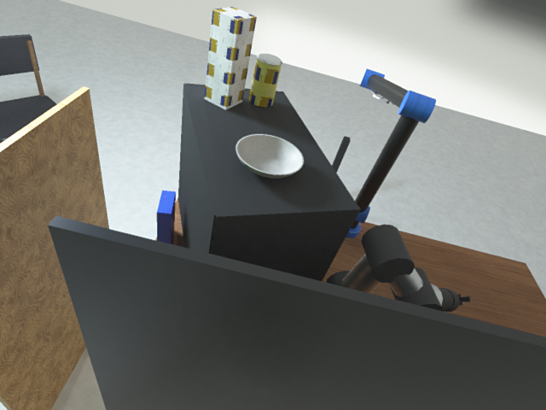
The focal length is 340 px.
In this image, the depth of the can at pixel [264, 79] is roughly 853 mm.
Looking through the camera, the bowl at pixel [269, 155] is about 739 mm away.
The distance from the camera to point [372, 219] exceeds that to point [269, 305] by 2309 mm.
